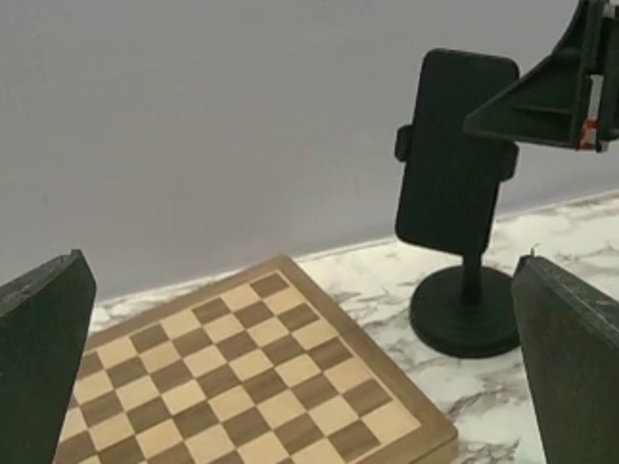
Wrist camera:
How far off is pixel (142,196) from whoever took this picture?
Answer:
~744 mm.
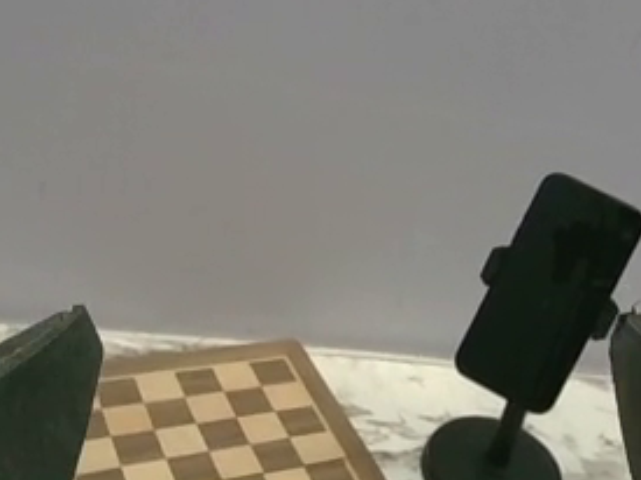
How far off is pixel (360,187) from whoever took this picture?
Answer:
~744 mm.
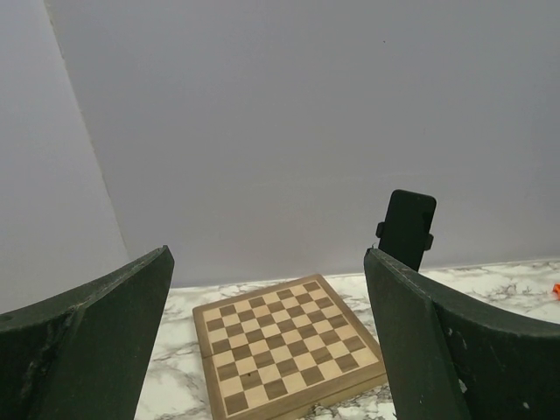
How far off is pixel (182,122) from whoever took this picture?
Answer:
~665 mm.
